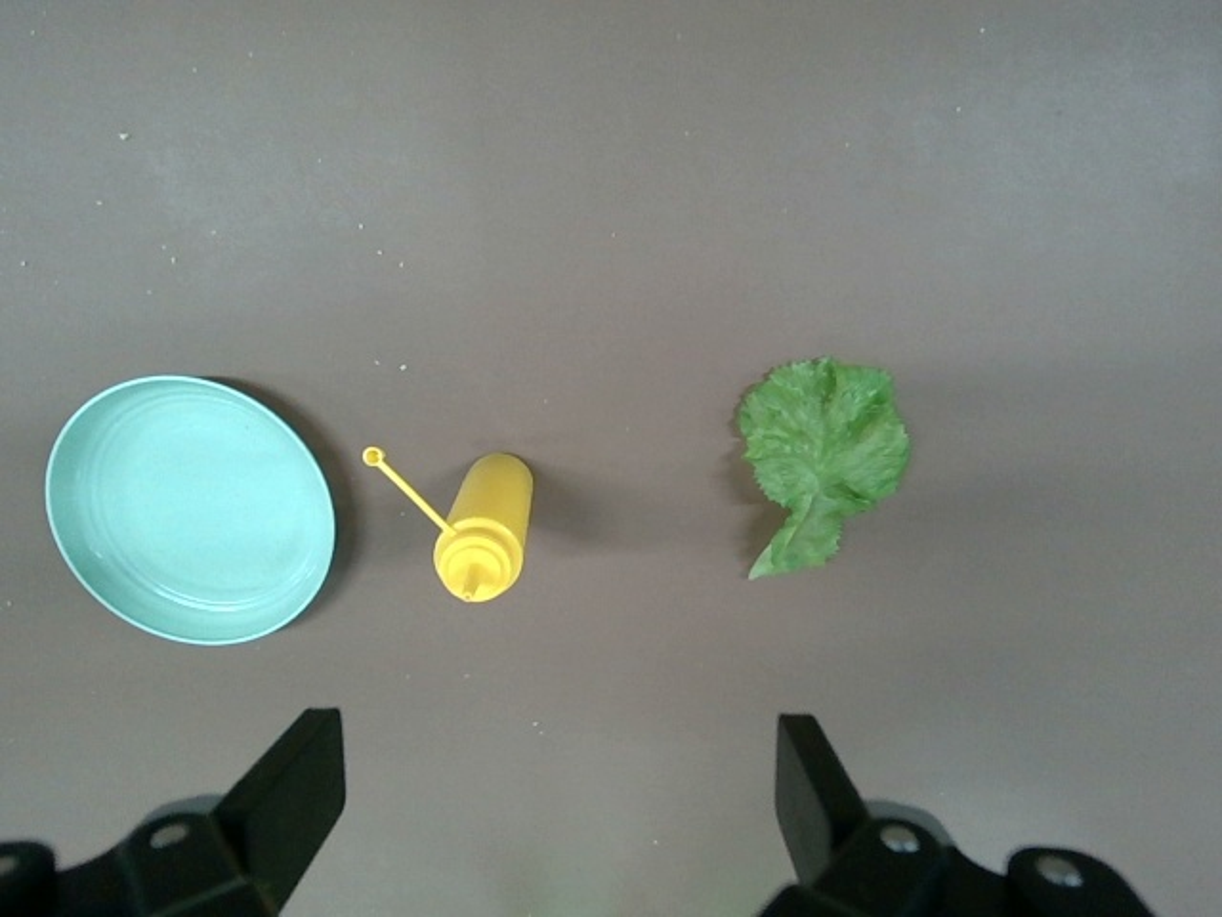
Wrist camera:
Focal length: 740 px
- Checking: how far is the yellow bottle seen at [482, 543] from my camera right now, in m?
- 0.386 m.
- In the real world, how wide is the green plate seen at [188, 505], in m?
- 0.198 m.
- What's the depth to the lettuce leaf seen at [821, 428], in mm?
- 511 mm.
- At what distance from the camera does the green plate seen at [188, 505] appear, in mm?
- 530 mm.
